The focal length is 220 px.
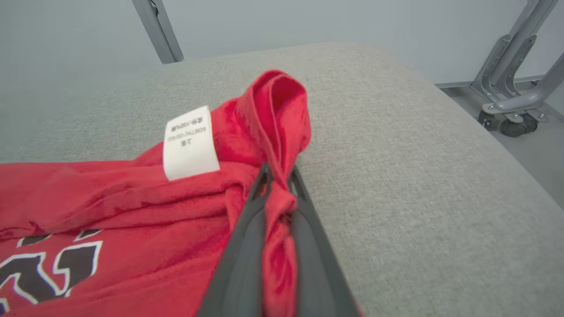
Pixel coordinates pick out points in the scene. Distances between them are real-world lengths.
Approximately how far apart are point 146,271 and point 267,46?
603 mm

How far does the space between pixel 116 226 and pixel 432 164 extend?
228 mm

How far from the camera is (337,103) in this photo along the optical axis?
0.22 metres

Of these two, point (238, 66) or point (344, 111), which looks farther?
point (238, 66)

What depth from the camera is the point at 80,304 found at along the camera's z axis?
10.0cm

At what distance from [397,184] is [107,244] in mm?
193

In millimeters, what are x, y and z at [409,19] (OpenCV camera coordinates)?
(348, -373, 564)

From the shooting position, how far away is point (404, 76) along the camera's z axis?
0.850ft

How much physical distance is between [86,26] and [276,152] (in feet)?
2.26

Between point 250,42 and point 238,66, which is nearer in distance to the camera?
point 238,66

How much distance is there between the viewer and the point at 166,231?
4.73 inches

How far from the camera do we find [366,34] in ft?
1.93

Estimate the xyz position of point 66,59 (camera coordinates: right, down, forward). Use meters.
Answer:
(-0.566, -0.260, 0.541)

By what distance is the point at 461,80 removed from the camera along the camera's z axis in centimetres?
69.3

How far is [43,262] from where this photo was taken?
0.383 feet

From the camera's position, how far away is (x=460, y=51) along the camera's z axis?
626mm

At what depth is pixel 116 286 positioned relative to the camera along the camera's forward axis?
10.5cm

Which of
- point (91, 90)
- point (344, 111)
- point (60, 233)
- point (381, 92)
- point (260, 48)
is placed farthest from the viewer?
point (260, 48)

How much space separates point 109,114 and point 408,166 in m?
0.30

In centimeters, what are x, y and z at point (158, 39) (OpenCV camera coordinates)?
(-31.4, -30.4, 54.5)

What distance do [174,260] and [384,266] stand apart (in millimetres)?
118

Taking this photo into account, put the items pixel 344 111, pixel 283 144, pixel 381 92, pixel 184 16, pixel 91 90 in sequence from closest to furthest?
pixel 283 144, pixel 344 111, pixel 381 92, pixel 91 90, pixel 184 16

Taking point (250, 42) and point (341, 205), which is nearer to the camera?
point (341, 205)
